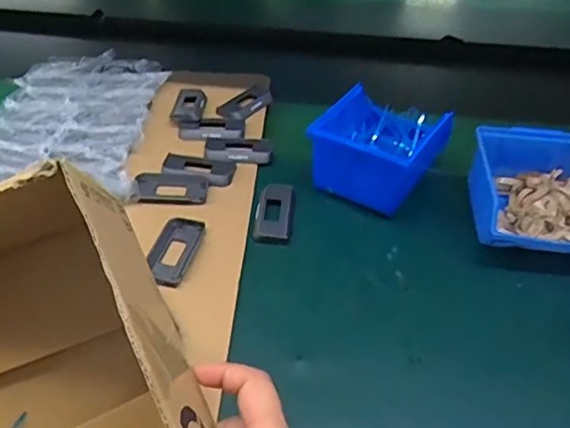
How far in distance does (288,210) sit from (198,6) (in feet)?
3.391

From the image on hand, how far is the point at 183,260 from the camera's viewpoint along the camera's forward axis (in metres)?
0.498

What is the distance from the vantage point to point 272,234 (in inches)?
20.74

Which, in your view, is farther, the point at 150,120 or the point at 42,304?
the point at 150,120

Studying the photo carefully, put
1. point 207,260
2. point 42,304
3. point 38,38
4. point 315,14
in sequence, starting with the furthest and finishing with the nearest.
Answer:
point 315,14
point 38,38
point 207,260
point 42,304

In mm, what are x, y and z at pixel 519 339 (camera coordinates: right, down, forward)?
(199, 106, 480)

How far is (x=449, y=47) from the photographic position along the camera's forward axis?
0.809 meters

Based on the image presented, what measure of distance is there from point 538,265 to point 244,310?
26.3 centimetres

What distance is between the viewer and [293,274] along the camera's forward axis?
503 mm

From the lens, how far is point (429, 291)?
1.630 ft

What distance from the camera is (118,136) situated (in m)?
0.621

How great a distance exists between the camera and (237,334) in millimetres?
456

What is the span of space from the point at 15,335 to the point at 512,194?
454mm

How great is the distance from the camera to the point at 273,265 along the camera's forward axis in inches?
19.91

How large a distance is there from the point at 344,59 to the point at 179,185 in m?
0.458

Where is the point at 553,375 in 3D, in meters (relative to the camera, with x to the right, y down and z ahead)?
(0.222, 0.133, 0.469)

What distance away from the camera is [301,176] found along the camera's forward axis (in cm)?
59.4

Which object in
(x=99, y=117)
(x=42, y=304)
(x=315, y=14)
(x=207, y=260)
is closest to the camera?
(x=42, y=304)

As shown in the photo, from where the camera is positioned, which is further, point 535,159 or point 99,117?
point 99,117

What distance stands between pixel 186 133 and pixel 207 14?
896mm

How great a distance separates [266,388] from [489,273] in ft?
0.869

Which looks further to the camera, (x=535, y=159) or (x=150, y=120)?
(x=150, y=120)

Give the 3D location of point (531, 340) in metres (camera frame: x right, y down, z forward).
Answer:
(0.208, 0.106, 0.477)
